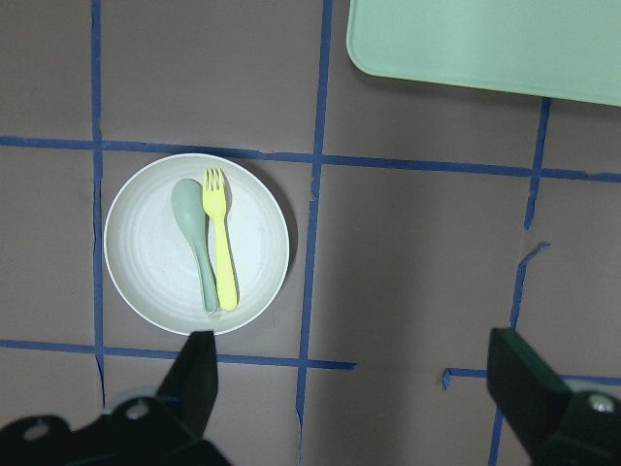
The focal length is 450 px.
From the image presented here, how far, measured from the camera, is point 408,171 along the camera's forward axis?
491 mm

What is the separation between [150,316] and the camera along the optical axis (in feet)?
1.674

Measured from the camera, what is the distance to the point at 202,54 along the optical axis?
1.543 feet

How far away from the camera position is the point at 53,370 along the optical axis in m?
0.537

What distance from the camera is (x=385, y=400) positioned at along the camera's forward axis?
1.777 ft

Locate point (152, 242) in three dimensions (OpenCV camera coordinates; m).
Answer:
(-0.185, 0.012, 0.507)

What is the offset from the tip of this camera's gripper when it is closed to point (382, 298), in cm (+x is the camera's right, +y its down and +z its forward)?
(6.2, 3.8, 35.9)

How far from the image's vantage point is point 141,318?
1.731 ft

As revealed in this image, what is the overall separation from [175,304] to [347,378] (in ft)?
0.717

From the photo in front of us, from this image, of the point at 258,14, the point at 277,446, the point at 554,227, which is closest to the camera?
the point at 258,14

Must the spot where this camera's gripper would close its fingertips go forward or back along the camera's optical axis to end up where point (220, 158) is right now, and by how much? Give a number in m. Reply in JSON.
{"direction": "forward", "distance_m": 0.308}

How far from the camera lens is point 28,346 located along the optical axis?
0.531m

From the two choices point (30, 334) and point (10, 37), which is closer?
point (10, 37)

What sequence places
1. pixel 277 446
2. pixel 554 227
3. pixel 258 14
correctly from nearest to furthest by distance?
pixel 258 14 < pixel 554 227 < pixel 277 446

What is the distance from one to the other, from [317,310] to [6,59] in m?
0.425

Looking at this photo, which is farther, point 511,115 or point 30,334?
point 30,334

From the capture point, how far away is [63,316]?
1.723 feet

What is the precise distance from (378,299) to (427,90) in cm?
23.4

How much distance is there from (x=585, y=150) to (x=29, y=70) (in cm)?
59.5

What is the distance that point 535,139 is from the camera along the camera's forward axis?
1.589ft

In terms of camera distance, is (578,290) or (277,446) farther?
(277,446)

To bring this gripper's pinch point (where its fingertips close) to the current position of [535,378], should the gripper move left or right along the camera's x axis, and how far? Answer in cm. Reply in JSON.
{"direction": "right", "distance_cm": 4.2}

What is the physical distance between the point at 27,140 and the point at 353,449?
0.514 metres

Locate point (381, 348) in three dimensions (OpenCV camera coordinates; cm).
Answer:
(7.4, 13.6, 53.0)

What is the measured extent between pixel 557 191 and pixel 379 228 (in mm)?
197

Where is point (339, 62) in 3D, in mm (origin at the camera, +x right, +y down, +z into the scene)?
(21, -175, 471)

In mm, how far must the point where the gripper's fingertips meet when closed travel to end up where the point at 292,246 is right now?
354
